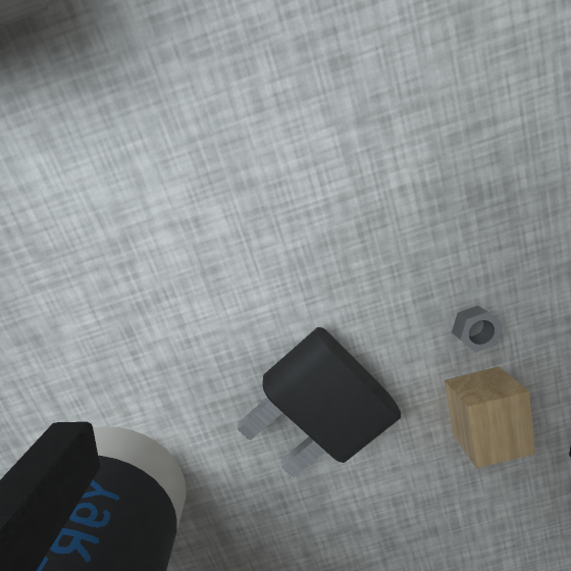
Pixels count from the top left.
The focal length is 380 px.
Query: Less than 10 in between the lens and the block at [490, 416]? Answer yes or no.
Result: Yes
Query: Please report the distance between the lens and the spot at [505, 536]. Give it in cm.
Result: Maybe 16.0 cm.
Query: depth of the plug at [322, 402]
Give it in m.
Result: About 0.122 m.
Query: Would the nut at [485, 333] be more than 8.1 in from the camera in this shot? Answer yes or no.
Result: No
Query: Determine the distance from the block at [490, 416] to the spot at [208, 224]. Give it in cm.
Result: It comes to 11.1 cm.
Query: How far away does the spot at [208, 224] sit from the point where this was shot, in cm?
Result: Its depth is about 12.1 cm.
